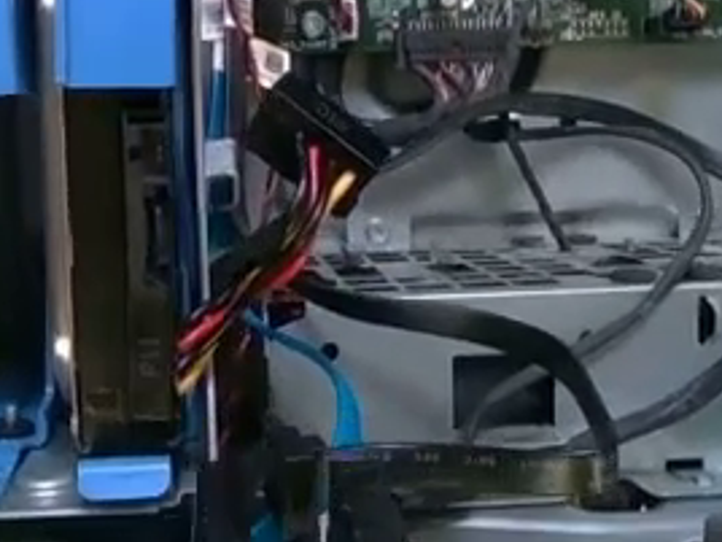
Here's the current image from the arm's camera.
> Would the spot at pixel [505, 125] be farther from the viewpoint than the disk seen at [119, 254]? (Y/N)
Y
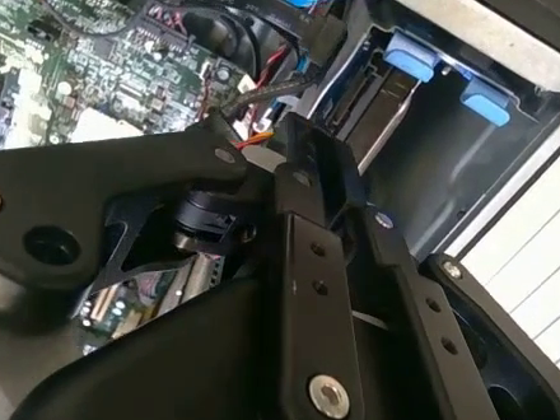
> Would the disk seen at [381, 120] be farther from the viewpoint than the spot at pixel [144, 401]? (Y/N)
Y
